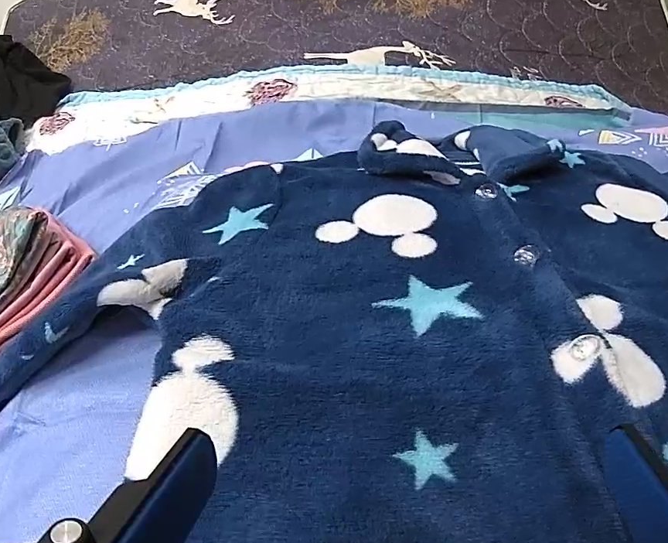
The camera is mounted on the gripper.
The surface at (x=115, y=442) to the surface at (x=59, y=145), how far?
82.4 cm.
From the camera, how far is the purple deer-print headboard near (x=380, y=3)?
99.8 cm.
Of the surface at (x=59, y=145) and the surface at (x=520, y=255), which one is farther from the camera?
The surface at (x=59, y=145).
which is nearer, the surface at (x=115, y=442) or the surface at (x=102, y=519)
The surface at (x=102, y=519).
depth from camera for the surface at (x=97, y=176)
68.0 cm.
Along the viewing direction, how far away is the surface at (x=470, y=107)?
77.3 cm.
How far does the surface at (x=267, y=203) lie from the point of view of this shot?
36.3 cm.
